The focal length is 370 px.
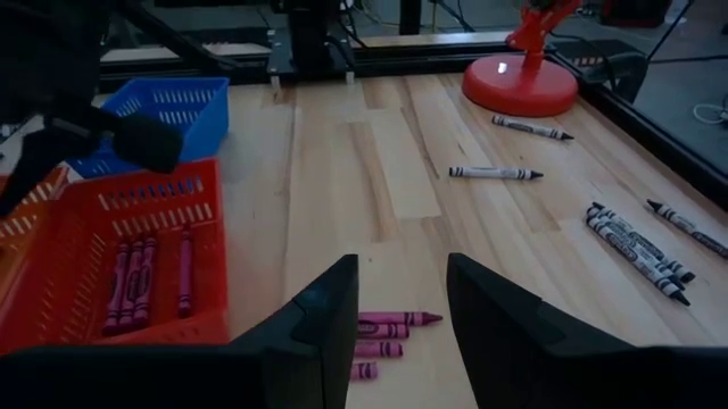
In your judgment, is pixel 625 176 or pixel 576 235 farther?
pixel 625 176

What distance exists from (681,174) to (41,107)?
51.8 centimetres

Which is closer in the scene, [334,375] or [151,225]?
[334,375]

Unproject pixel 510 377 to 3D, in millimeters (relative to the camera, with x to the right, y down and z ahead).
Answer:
(26, 32, 68)

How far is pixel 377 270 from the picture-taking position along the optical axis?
0.920 ft

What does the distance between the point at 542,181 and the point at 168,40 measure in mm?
502

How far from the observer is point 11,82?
0.18 m

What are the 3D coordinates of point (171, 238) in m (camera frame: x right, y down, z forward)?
(-0.162, 0.026, 0.301)

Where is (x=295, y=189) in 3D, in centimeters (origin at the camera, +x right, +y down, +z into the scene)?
(-7.1, -1.7, 35.4)

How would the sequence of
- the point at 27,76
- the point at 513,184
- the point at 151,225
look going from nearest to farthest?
1. the point at 27,76
2. the point at 151,225
3. the point at 513,184

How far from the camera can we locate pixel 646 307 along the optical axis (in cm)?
25.4

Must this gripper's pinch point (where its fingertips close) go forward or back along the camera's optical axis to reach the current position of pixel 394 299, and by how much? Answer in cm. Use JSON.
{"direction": "forward", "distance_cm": 15.2}

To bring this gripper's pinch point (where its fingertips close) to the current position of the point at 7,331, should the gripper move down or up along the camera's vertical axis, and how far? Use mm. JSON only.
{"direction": "down", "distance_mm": 45}

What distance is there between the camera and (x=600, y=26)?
3.20 meters

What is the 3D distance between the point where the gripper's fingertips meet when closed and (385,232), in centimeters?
20.2

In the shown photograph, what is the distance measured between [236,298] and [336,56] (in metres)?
0.40

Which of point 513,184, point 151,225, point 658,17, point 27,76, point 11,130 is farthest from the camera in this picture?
point 658,17

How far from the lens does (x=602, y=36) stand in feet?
9.79

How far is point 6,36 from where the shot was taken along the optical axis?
18.0 centimetres

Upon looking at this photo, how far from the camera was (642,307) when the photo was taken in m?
0.26

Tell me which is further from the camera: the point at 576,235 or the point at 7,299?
the point at 576,235

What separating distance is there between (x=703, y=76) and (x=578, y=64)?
2.82 meters

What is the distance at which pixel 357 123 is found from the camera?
44.7cm

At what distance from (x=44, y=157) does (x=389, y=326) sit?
243 millimetres

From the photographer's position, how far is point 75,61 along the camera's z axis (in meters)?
0.21

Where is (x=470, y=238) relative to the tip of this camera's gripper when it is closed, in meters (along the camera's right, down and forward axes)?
(0.073, 0.007, 0.196)

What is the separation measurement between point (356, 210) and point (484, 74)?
29.1cm
